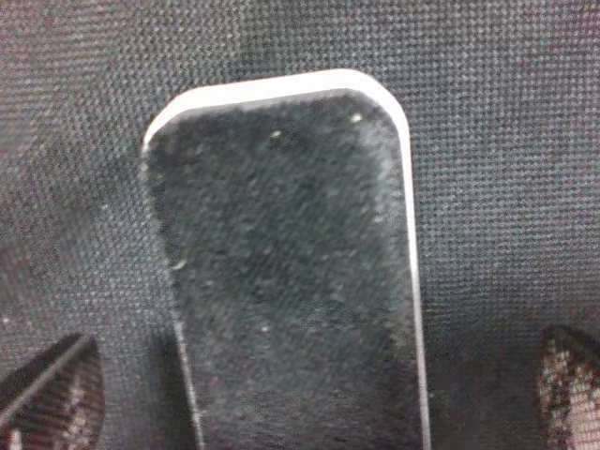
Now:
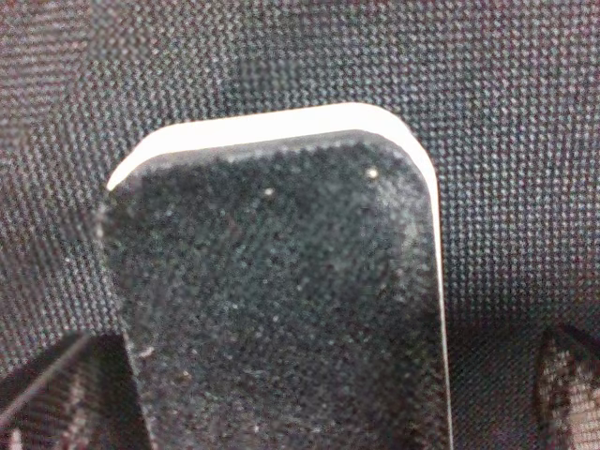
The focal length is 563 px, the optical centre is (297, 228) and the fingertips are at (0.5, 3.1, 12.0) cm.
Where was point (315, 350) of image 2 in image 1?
[312, 263]
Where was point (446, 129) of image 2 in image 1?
[418, 94]
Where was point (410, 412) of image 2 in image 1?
[386, 312]
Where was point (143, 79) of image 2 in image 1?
[171, 52]
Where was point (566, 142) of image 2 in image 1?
[515, 104]
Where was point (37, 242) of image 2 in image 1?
[80, 191]
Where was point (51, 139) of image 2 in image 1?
[95, 102]
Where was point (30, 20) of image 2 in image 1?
[78, 4]
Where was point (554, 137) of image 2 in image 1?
[505, 100]
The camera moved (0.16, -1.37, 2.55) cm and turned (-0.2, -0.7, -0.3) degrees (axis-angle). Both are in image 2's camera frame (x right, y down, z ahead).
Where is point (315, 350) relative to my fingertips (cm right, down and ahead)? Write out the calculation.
Same point in image 1: (312, 263)
Lens distortion: small
With the camera's turn undone = (312, 263) rotated by (0.2, 0.7, 0.3) degrees = (319, 261)
Disparity in y = 261 − 350 = -89 px
Pixels from centre = 261 − 228 = 33 px
Depth = (focal length × move down − pixels from centre × move ahead) / disparity = (563 × (-1.37) − 33 × 2.55) / (-89) = (-771.31 − 84.15) / (-89) = -855.46 / (-89) = 9.6 cm
Right of the camera = (x − centre x) × depth / focal length = (315 − 297) × 9.6 / 563 = 0.3 cm
Down from the camera = (y − centre y) × depth / focal length = (350 − 228) × 9.6 / 563 = 2.1 cm
From the fingertips = (right, down, depth) − fingertips = (0.3, 2.1, 9.6) − (0.5, 3.1, 12.0) = (-0.2, -1.0, -2.4) cm
Between the fingers? no
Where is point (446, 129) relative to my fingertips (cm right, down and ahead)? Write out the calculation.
Same point in image 1: (418, 94)
Lens distortion: small
With the camera's turn undone = (418, 94) rotated by (0.2, 0.7, 0.3) degrees = (426, 92)
Disparity in y = 92 − 129 = -37 px
Pixels from centre = 92 − 228 = -136 px
Depth = (focal length × move down − pixels from centre × move ahead) / disparity = (563 × (-1.37) − (-136) × 2.55) / (-37) = (-771.31 − (-346.8)) / (-37) = -424.51 / (-37) = 11.5 cm
Right of the camera = (x − centre x) × depth / focal length = (446 − 297) × 11.5 / 563 = 3.0 cm
Down from the camera = (y − centre y) × depth / focal length = (129 − 228) × 11.5 / 563 = -2.0 cm
From the fingertips = (right, down, depth) − fingertips = (3.0, -2.0, 11.5) − (0.5, 3.1, 12.0) = (2.5, -5.1, -0.5) cm
Between the fingers? no
